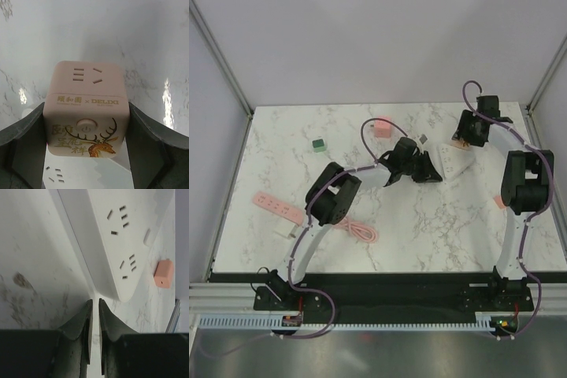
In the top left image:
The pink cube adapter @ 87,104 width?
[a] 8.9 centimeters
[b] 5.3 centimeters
[b] 5.3 centimeters
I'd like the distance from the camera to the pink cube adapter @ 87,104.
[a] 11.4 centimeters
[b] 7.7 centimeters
[a] 11.4 centimeters
